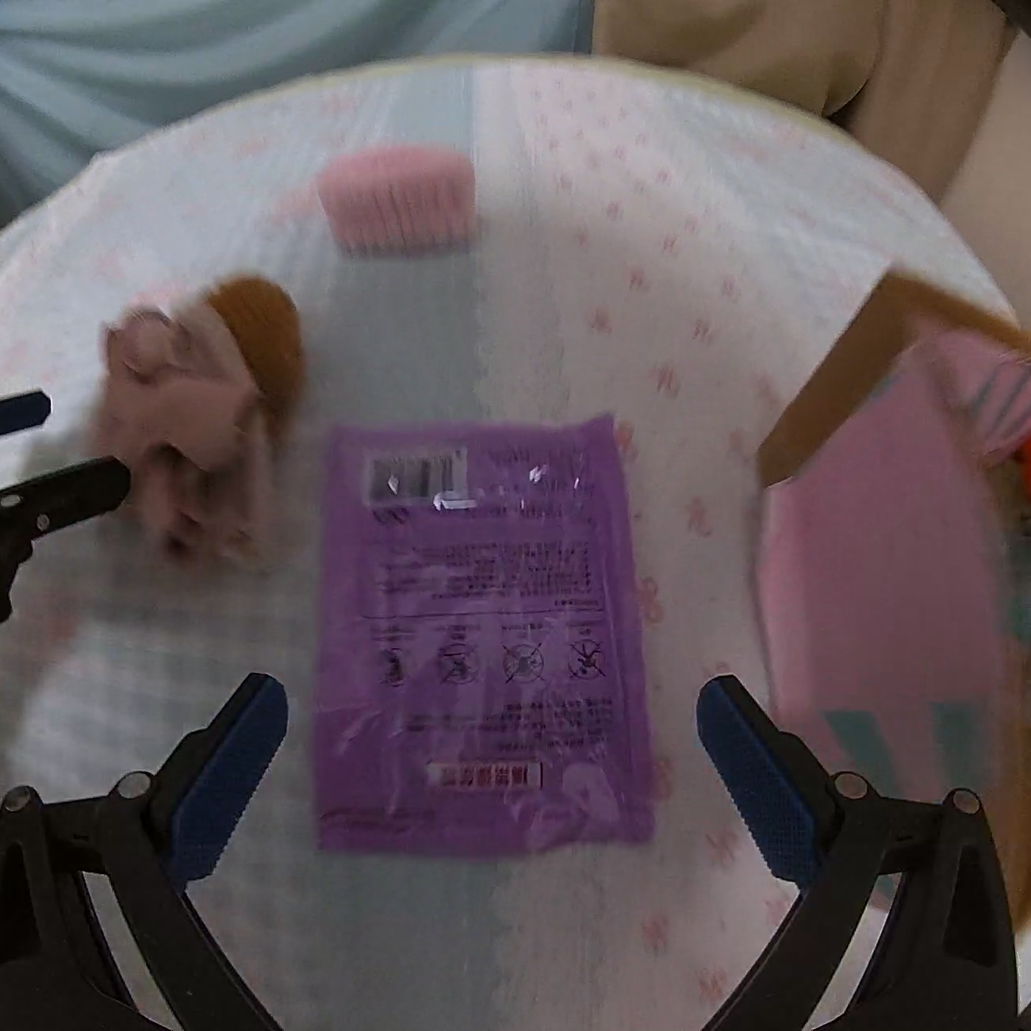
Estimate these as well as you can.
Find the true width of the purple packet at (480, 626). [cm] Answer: Around 10.3 cm, I'd say.
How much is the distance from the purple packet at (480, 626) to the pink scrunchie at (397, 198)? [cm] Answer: They're about 19.2 cm apart.
